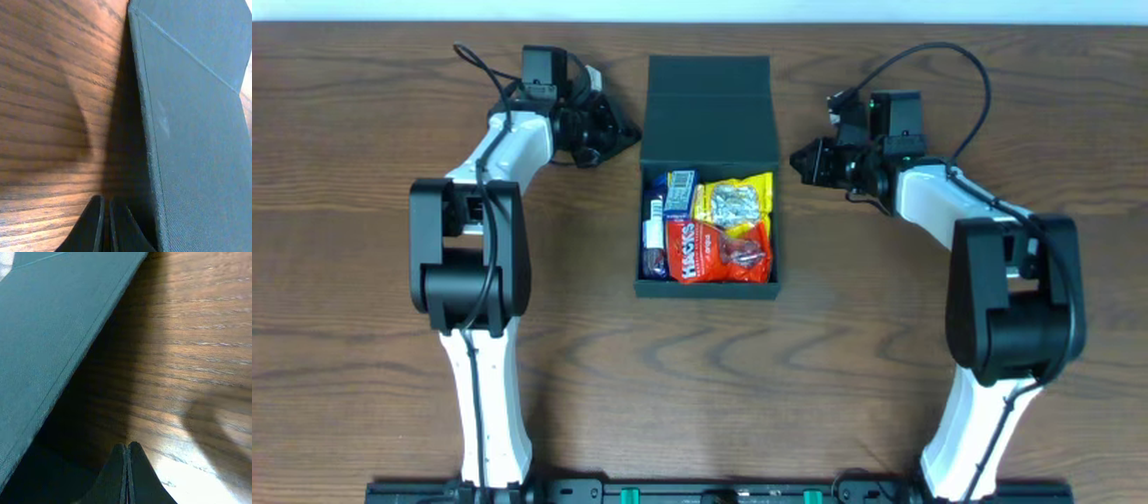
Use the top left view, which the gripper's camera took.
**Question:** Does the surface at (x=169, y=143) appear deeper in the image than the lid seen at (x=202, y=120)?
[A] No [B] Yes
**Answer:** A

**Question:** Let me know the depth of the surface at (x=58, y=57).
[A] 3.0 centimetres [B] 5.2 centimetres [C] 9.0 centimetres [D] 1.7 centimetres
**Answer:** C

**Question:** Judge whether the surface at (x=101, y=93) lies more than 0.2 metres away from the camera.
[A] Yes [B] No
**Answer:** B

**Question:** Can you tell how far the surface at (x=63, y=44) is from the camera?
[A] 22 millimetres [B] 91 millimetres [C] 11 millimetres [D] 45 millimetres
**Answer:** B

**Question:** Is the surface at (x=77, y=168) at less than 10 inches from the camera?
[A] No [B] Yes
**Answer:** B

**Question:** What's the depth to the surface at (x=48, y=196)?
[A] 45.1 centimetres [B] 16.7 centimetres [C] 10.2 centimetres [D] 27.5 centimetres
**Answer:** C

